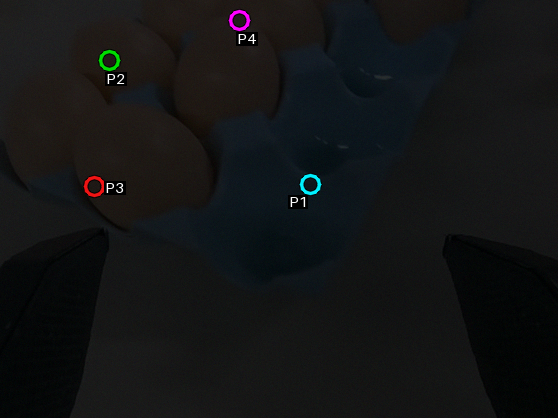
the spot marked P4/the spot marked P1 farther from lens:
The spot marked P4.
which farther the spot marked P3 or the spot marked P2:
The spot marked P2.
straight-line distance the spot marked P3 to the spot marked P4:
84 millimetres.
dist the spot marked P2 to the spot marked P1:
91 millimetres.
